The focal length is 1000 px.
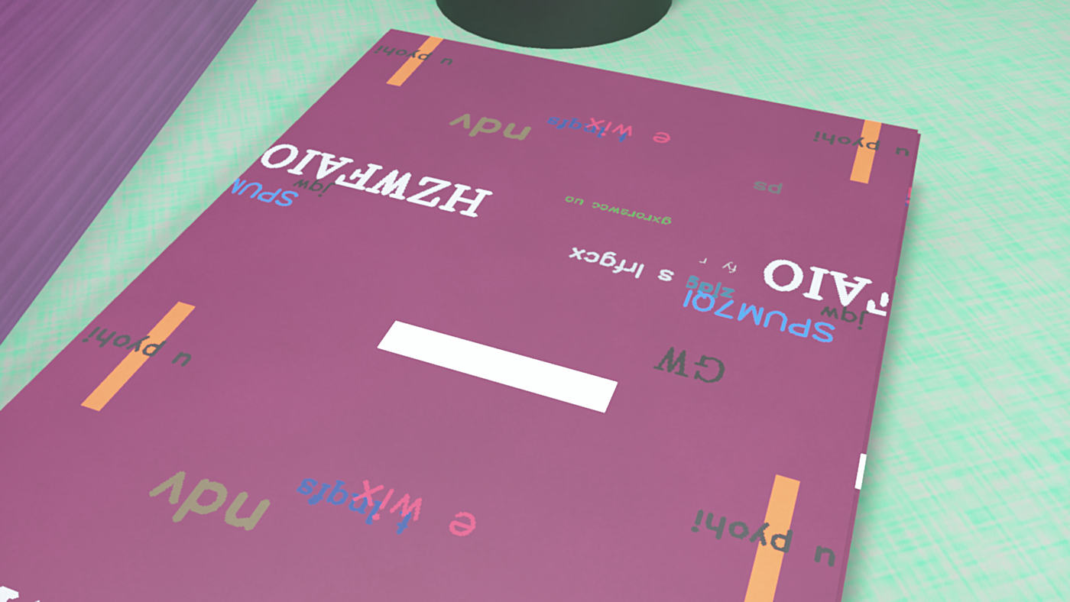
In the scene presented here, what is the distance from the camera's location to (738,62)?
33.0 centimetres

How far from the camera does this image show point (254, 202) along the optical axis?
9.30 inches

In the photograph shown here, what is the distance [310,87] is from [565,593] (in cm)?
20.9

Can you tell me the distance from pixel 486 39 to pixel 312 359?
0.177 m

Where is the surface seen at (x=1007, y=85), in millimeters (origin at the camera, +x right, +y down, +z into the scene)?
(152, -69, 319)

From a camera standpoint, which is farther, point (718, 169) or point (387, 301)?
point (718, 169)

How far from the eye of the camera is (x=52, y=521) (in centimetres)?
17.0

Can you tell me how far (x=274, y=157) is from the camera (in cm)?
25.0

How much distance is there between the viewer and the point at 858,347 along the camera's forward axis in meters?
0.201

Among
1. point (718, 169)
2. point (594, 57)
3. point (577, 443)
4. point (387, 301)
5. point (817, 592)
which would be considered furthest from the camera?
point (594, 57)

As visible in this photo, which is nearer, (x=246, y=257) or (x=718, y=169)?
(x=246, y=257)

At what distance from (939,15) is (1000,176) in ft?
0.323

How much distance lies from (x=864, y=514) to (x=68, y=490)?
0.150 meters

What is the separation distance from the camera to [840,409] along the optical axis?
189mm

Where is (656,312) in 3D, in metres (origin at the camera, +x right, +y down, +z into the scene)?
(0.025, 0.002, 0.209)

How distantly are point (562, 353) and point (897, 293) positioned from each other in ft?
0.319

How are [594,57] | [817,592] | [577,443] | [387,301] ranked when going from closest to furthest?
[817,592]
[577,443]
[387,301]
[594,57]

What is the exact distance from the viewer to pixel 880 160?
0.819 ft

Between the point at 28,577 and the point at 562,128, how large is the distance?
0.526ft

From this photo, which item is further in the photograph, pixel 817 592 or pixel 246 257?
pixel 246 257

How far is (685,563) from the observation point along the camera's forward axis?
16.4 cm

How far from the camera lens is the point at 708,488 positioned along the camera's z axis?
17.5 centimetres

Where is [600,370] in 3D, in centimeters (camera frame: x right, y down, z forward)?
(1.3, 1.4, 19.6)
